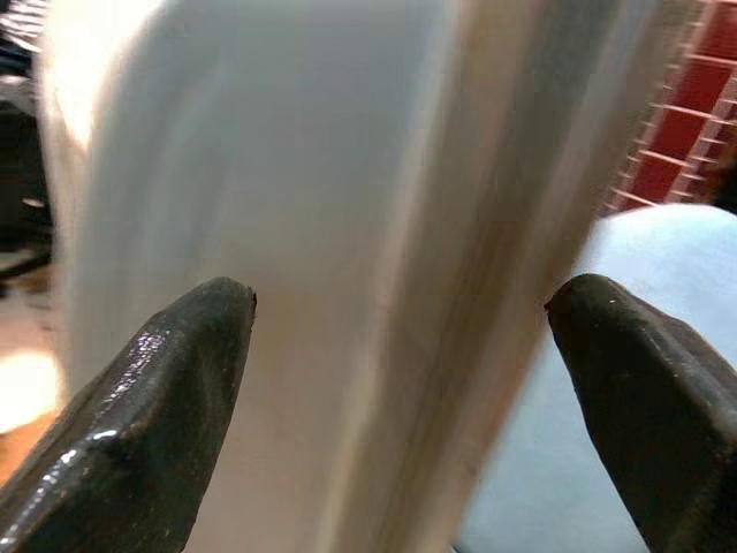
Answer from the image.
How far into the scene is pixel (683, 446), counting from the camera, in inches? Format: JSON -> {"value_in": 2.5}
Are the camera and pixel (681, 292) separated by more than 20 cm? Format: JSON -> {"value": true}
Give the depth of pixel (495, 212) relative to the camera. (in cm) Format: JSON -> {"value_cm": 9.8}
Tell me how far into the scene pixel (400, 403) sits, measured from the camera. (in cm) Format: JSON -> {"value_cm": 12.3}
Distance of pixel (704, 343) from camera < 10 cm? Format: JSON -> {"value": true}
